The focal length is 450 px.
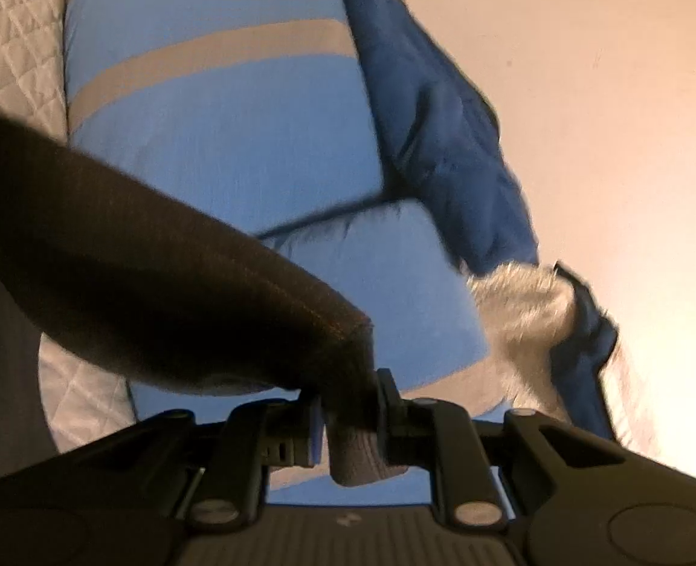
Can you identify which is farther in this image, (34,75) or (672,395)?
(672,395)

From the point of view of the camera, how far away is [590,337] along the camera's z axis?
1.406 feet

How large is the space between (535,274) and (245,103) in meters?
0.359

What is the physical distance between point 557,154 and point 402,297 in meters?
0.468

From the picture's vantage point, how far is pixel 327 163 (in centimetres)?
40.6

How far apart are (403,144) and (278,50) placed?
0.501 feet

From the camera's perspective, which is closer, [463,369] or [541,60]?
[463,369]

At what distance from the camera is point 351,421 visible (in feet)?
0.373

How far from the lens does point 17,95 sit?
33.0 cm

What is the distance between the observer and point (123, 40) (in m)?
0.366

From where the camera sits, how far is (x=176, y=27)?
14.55 inches

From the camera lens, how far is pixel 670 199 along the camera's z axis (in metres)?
0.607

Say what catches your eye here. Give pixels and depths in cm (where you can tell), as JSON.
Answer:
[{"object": "pale wall", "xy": [620, 48], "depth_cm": 62.8}, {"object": "black garment", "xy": [136, 277]}]

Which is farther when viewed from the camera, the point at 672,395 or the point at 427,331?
the point at 672,395

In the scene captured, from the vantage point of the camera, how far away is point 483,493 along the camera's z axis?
61 mm

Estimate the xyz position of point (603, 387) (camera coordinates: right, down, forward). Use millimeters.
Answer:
(256, 106, 392)

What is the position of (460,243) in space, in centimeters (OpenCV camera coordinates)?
(9.8, -3.4, 38.5)

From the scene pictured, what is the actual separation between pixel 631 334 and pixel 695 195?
275 mm
